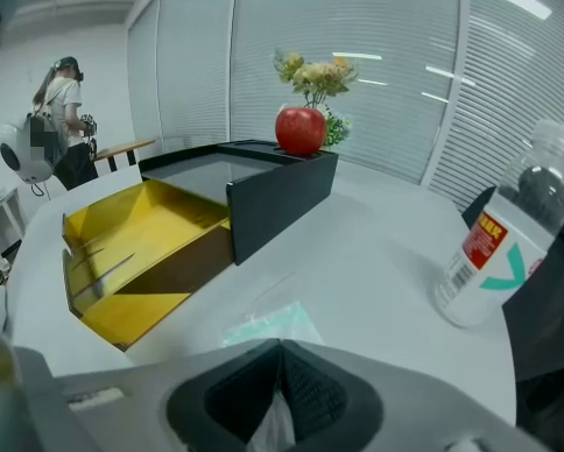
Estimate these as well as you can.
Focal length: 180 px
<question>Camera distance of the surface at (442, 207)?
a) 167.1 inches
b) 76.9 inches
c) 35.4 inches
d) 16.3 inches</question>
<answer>d</answer>
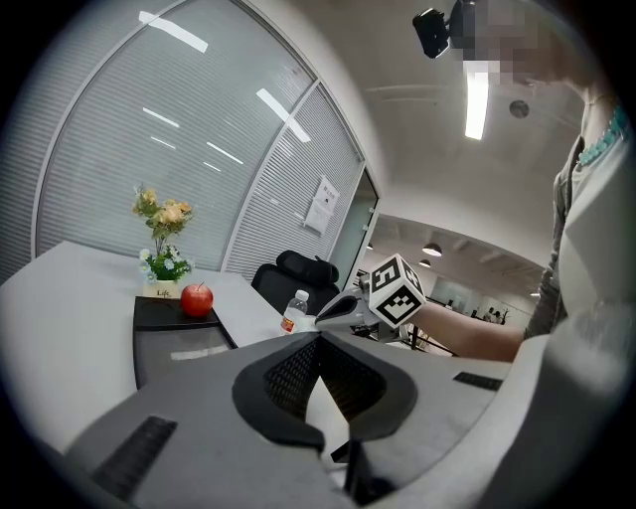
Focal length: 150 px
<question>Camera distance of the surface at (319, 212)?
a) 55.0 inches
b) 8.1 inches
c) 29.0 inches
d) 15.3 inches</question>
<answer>a</answer>
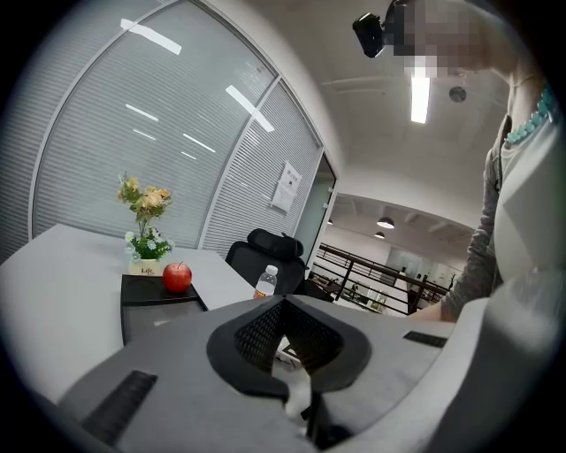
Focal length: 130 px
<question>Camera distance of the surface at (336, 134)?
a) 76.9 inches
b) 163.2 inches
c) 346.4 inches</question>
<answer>a</answer>
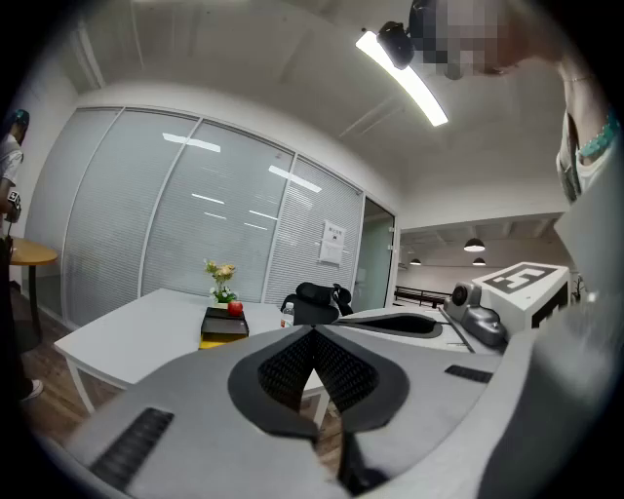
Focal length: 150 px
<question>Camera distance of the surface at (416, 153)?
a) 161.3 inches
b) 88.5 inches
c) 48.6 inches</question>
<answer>b</answer>
